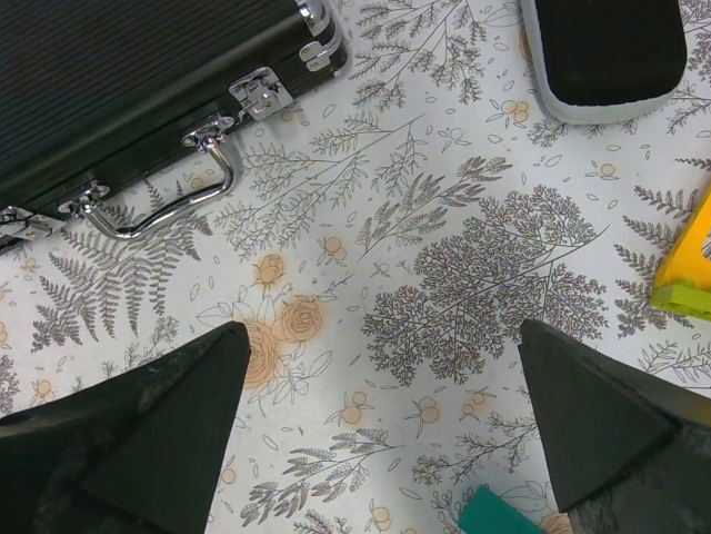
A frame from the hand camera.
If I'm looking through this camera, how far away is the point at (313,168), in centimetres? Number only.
32.3
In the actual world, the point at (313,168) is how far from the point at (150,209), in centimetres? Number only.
12.0
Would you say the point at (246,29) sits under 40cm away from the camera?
Yes.
